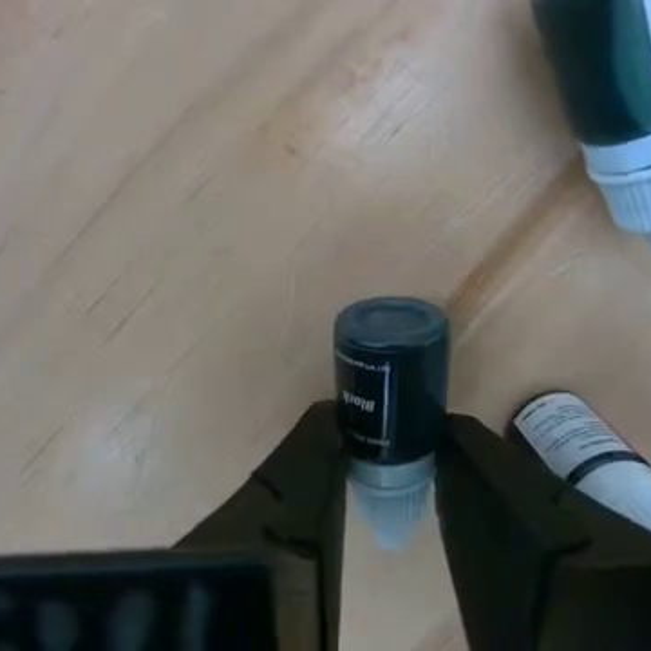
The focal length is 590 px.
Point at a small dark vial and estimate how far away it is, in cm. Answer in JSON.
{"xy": [389, 391], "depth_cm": 8.9}
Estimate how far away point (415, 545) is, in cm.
13.0
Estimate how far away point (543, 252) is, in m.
0.106
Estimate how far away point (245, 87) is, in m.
0.086
